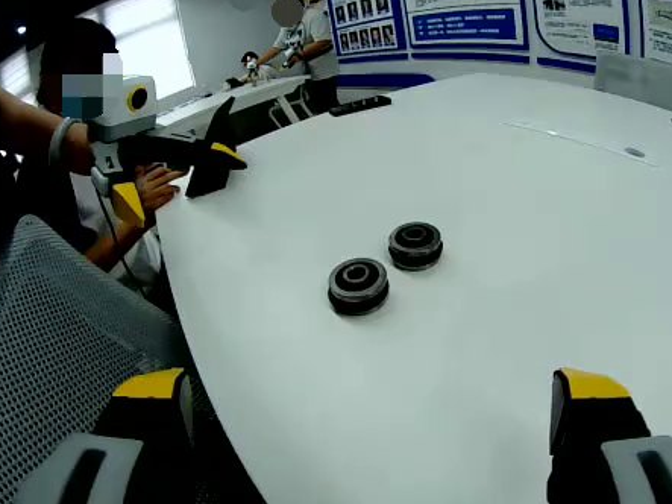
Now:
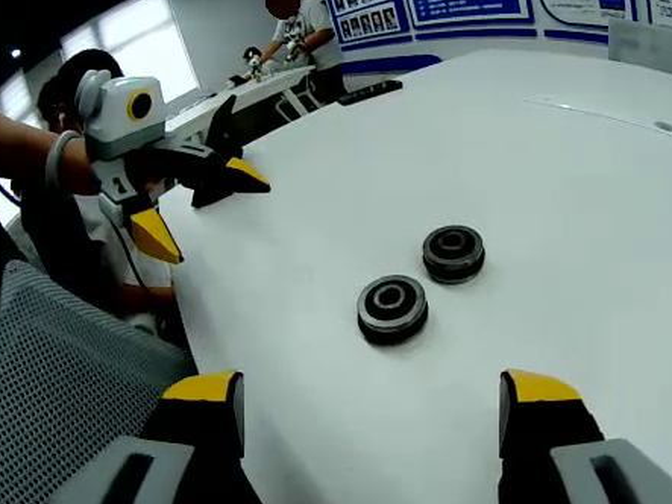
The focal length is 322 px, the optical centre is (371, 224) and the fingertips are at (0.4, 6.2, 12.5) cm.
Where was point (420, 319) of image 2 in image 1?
[381, 293]
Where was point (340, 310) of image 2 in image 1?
[313, 285]
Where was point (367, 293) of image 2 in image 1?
[338, 270]
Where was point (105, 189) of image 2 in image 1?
[98, 164]
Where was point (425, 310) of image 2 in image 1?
[386, 287]
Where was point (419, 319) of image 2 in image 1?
[380, 293]
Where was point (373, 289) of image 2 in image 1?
[343, 267]
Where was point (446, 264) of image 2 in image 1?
[408, 252]
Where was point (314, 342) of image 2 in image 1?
[288, 309]
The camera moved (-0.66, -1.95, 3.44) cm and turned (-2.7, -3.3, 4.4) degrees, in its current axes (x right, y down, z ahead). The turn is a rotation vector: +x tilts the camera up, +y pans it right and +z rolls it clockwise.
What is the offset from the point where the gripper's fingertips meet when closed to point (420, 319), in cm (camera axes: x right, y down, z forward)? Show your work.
Match in image 1: (381, 293)
Lens distortion: small
Without the rotation = (381, 293) rotated by (2.7, 3.3, -4.4) degrees = (404, 276)
Disparity in y = 276 - 319 = -43 px
Pixels from centre = 276 - 224 = 52 px
Depth = (focal length · move down - pixels from centre · move ahead) / disparity = (322 · (-1.95) - 52 · 3.44) / (-43) = (-627.9 - 178.88) / (-43) = -806.78 / (-43) = 18.8 cm
Right of the camera ≈ 3.0 cm
Down from the camera ≈ 5.8 cm
Offset = (right, down, depth) - fingertips = (3.0, 5.8, 18.8) - (0.4, 6.2, 12.5) = (2.6, -0.4, 6.3) cm
Between the fingers? no
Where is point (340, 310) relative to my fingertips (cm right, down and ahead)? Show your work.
Match in image 1: (313, 285)
Lens distortion: small
Without the rotation = (313, 285) rotated by (2.7, 3.3, -4.4) degrees = (337, 272)
Disparity in y = 272 - 310 = -38 px
Pixels from centre = 272 - 224 = 48 px
Depth = (focal length · move down - pixels from centre · move ahead) / disparity = (322 · (-1.95) - 48 · 3.44) / (-38) = (-627.9 - 165.12) / (-38) = -793.02 / (-38) = 20.9 cm
Right of the camera = (x - centre x) · depth / focal length = (340 - 371) · 20.9 / 322 = -2.0 cm
Down from the camera = (y - centre y) · depth / focal length = (310 - 224) · 20.9 / 322 = 5.6 cm
Offset = (right, down, depth) - fingertips = (-2.0, 5.6, 20.9) - (0.4, 6.2, 12.5) = (-2.4, -0.6, 8.4) cm
Between the fingers? no
